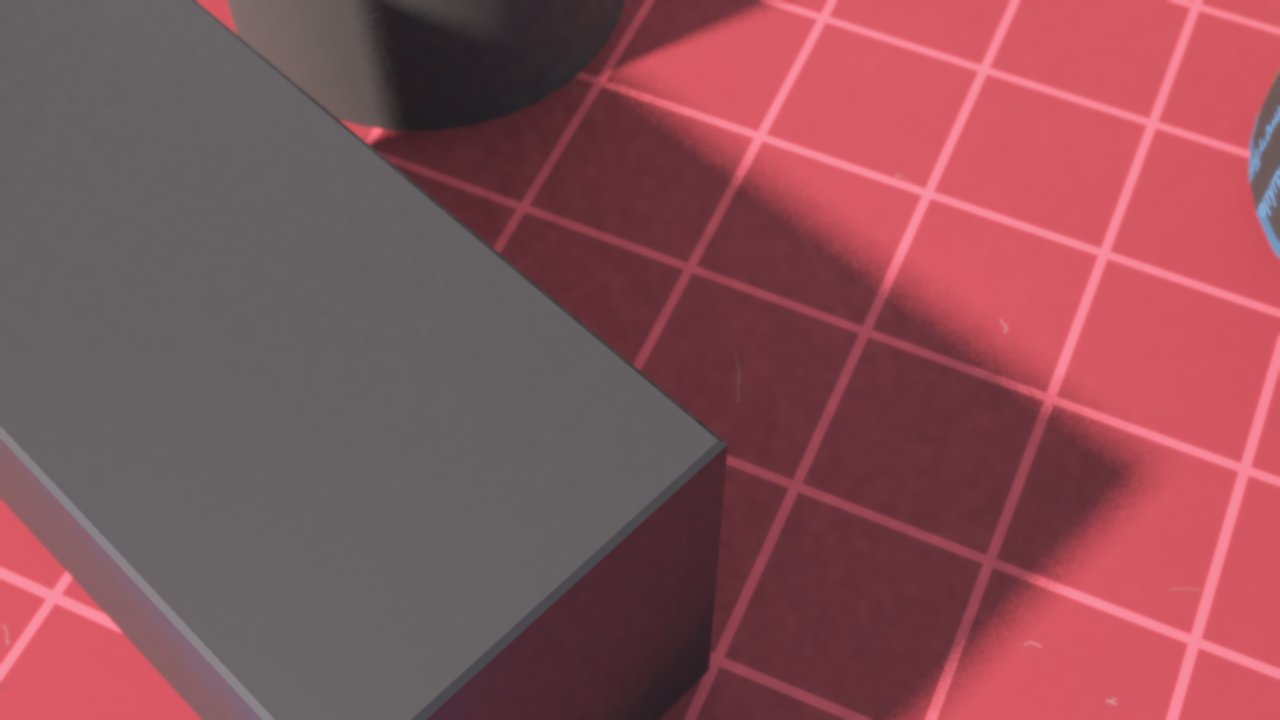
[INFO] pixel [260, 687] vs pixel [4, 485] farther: pixel [4, 485]
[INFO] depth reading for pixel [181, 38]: 216 millimeters
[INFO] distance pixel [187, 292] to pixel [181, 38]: 41 millimeters
